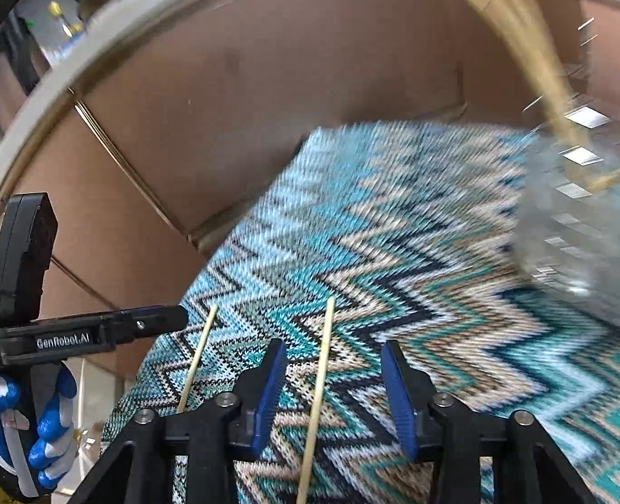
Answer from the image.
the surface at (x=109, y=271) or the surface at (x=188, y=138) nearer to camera the surface at (x=188, y=138)
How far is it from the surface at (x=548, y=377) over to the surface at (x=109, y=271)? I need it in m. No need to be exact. roughly 0.63 metres
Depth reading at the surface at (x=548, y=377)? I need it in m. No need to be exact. roughly 0.11 metres
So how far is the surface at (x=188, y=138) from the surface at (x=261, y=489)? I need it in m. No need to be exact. roughly 0.42 metres
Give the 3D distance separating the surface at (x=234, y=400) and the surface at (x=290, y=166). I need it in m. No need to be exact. roughly 0.34 metres
